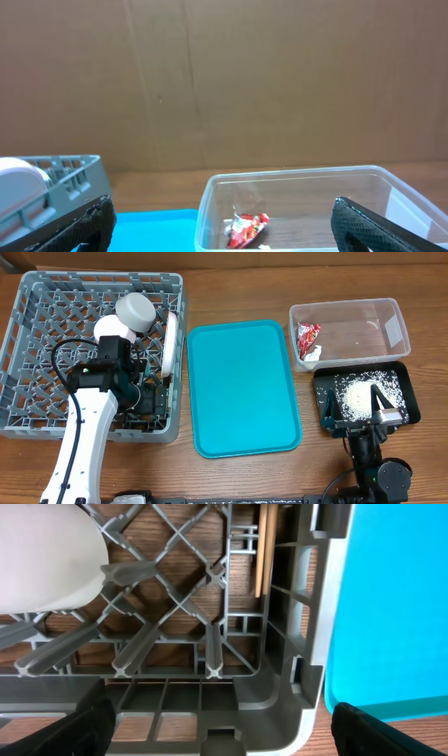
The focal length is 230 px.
Operator: Say how far the tool tip is from the rounded white dish located at (42, 560).
Robot: The rounded white dish located at (42, 560) is 11.1 centimetres away.
Operator: To line the hand up with the wooden chopstick located at (261, 549), how far left or right, and how far up or down?
Robot: It needs 2.9 centimetres right and 5.1 centimetres up.
Operator: How much distance separates the camera from the wooden chopstick located at (261, 549)?
Robot: Roughly 17.5 centimetres.
